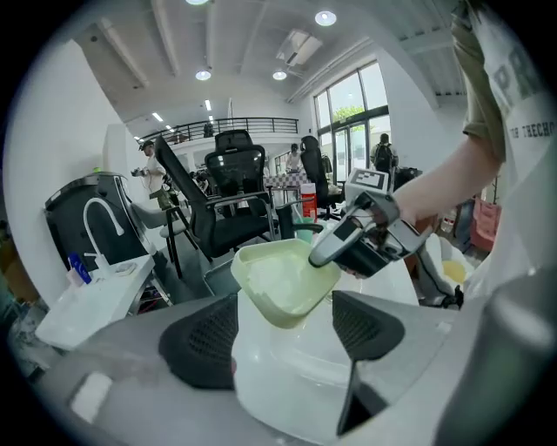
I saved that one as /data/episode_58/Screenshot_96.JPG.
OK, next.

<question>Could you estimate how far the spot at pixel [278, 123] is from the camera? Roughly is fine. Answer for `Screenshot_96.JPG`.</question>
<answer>524 cm.</answer>
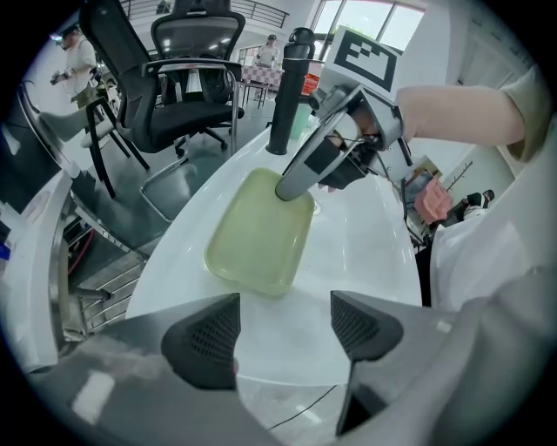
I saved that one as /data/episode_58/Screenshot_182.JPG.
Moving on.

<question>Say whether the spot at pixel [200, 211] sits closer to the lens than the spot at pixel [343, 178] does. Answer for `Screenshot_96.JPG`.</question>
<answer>Yes.</answer>
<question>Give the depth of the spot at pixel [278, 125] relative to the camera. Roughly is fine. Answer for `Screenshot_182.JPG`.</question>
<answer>20 cm.</answer>
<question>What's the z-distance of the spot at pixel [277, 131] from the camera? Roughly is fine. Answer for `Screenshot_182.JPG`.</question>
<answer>21 cm.</answer>
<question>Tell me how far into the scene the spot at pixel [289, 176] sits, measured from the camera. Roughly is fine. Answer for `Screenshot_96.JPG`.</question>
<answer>240 cm.</answer>
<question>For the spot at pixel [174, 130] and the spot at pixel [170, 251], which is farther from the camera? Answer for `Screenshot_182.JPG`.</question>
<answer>The spot at pixel [174, 130].</answer>
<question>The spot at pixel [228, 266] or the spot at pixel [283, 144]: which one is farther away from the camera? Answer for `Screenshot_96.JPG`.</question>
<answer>The spot at pixel [283, 144].</answer>
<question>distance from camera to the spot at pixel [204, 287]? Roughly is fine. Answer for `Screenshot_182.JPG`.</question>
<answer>11 cm.</answer>
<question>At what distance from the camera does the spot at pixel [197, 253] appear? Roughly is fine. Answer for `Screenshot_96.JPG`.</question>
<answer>140 cm.</answer>
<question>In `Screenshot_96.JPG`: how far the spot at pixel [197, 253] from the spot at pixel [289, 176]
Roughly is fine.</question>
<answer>198 cm.</answer>
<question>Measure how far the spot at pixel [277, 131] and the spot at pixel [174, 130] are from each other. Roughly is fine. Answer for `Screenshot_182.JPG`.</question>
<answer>41 cm.</answer>
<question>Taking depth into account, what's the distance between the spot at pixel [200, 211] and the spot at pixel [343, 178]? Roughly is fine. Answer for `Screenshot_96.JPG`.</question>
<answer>500 cm.</answer>
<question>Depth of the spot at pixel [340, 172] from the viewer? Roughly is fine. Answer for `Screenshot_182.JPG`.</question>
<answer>16 cm.</answer>
